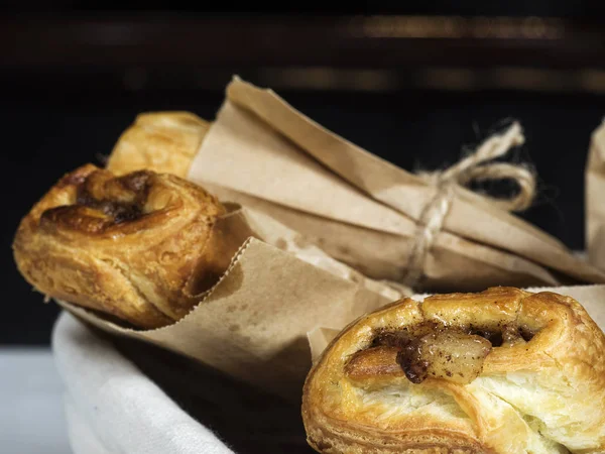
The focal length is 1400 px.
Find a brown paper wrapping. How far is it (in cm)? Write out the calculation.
Location: (261, 306)
Endpoints: (80, 318), (406, 291)
Apparent span = √((406 - 80)² + (318 - 291)²) = 327 px
Physical span ≈ 12.1 cm
Distance from the camera = focal length × physical span / apparent span = 1400 × 12.1 / 327 = 51.8 cm
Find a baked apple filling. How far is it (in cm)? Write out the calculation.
Location: (434, 352)
Endpoints: (347, 364), (532, 336)
Apparent span = √((532 - 347)² + (364 - 336)²) = 187 px
Physical span ≈ 5.7 cm
Distance from the camera = focal length × physical span / apparent span = 1400 × 5.7 / 187 = 42.7 cm
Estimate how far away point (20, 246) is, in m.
0.53
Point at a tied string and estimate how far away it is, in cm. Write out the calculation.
Location: (462, 179)
Endpoints: (403, 279), (524, 138)
Apparent span = √((524 - 403)² + (279 - 138)²) = 186 px
Physical span ≈ 7.9 cm
Distance from the camera = focal length × physical span / apparent span = 1400 × 7.9 / 186 = 59.5 cm
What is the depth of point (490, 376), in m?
0.42
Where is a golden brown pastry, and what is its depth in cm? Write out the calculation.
Location: (124, 243)
Endpoints: (15, 235), (233, 251)
Apparent span = √((233 - 15)² + (251 - 235)²) = 219 px
Physical span ≈ 8.1 cm
Distance from the camera = focal length × physical span / apparent span = 1400 × 8.1 / 219 = 51.8 cm
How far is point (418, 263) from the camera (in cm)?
58.1
